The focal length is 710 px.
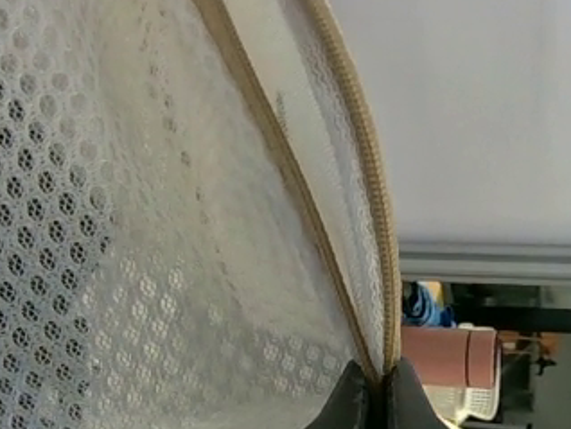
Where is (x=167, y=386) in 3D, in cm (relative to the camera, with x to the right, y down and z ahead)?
(-2.9, 4.3, 17.6)

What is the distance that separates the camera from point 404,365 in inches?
5.24

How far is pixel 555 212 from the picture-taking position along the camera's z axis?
0.616m

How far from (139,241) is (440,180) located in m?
0.472

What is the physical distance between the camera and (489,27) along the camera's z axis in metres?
0.458

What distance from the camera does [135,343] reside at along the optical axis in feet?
0.580

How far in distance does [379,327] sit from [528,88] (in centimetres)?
40.4

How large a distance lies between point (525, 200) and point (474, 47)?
0.619ft

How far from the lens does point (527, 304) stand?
400.0 centimetres

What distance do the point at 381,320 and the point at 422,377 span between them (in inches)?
24.56

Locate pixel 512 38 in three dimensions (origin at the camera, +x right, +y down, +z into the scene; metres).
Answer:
(0.150, -0.116, 0.460)

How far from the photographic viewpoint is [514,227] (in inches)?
25.68

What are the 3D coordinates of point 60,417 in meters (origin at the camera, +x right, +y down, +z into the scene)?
(-0.055, 0.050, 0.177)

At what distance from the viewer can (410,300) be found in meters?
0.790

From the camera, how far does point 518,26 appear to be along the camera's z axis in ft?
1.478

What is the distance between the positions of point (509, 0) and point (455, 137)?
14.3 cm

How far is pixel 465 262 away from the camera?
69.6 centimetres
